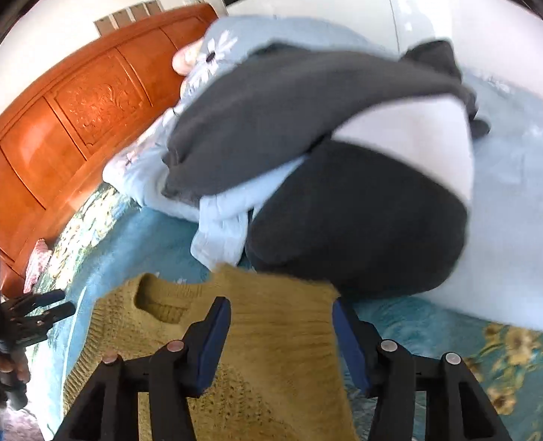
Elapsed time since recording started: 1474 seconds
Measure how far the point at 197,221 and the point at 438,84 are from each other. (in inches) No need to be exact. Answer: 14
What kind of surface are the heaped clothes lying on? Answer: They are lying on a bed with a patterned cover.
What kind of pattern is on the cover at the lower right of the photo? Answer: A floral or leafy pattern
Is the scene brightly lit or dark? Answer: Brightly lit
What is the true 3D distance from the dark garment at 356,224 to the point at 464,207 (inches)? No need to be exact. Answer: 4
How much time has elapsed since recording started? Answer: 1474 seconds
